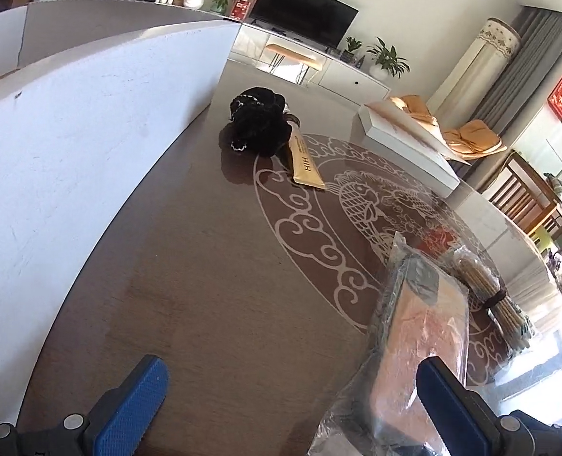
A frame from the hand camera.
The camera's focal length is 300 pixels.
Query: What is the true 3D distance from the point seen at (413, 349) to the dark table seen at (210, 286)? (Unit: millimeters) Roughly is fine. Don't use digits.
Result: One hundred twenty-five millimetres.
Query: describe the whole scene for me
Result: A gripper is over a glossy brown surface with a pale decorative pattern, holding a few small items such as a plastic-wrapped packet, a tied bundle of thin sticks and a fuzzy black item. A curved white wall runs along the left. Behind is a bright living room with plants, curtains and wooden chairs.
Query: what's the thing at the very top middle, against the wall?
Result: It's a black flat-screen TV sitting on a white cabinet.
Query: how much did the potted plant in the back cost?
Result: Can't tell from a photo.
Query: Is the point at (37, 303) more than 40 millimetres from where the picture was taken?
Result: Yes.
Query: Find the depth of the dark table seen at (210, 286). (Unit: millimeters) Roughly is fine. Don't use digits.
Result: One hundred forty-nine millimetres.
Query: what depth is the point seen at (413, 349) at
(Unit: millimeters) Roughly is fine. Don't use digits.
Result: One hundred fifty-six millimetres.
